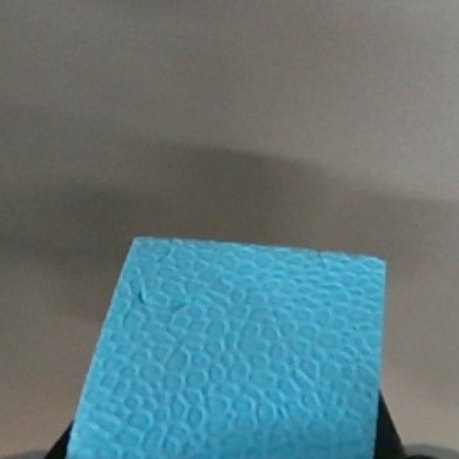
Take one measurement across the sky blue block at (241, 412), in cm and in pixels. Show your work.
Physical size: about 5.4 cm
Opposite edges: (79, 404), (374, 420)
Size in pixels = sqrt((374 - 79)^2 + (420 - 404)^2) = 295 px
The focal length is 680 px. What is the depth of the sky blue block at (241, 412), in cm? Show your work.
Distance = focal length * physical size / size in pixels = 680 * 5.4 / 295 = 12.4 cm
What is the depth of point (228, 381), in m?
0.126
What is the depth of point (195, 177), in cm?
23.6
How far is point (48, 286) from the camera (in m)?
0.267
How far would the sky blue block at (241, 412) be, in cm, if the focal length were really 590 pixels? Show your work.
Distance = focal length * physical size / size in pixels = 590 * 5.4 / 295 = 10.8 cm
